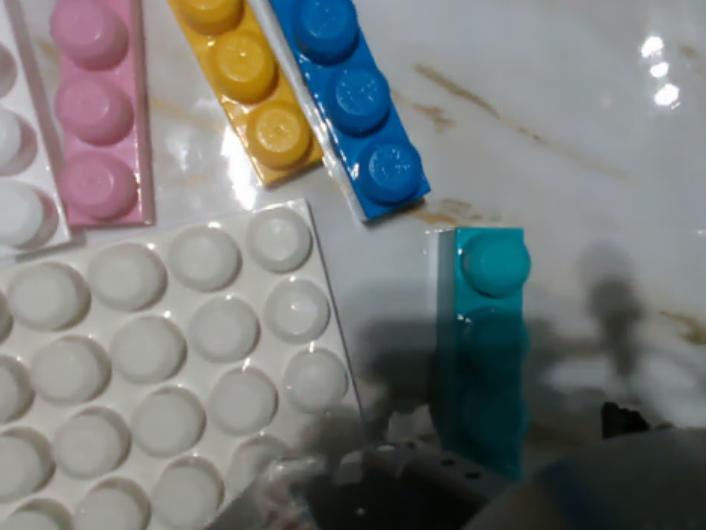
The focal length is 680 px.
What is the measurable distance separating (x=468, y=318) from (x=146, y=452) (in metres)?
0.146

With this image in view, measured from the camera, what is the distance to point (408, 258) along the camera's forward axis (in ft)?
1.089

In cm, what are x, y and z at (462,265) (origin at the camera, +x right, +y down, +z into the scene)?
(4.7, 0.0, 29.2)

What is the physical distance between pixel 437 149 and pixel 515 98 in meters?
0.047

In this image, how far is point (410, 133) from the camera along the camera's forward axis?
331 millimetres

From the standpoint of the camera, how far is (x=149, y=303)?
0.293 meters

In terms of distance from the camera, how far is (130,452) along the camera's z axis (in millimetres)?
299

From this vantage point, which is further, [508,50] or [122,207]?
[508,50]

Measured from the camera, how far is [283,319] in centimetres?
28.8

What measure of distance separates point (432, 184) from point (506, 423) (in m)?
0.121

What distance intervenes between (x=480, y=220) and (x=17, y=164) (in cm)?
20.7

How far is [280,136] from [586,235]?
16.2 cm

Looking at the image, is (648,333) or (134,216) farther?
(648,333)

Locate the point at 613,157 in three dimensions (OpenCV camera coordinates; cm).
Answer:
(13.2, -5.5, 33.9)

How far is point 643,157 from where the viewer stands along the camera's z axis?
34.1cm

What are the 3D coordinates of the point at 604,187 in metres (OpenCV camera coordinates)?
(0.128, -0.039, 0.339)

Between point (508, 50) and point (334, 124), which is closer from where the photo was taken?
point (334, 124)

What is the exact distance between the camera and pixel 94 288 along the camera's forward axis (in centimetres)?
28.3

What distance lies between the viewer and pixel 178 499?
0.294 metres

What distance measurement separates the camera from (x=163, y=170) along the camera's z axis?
1.056ft

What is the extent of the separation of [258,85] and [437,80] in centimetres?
9.2
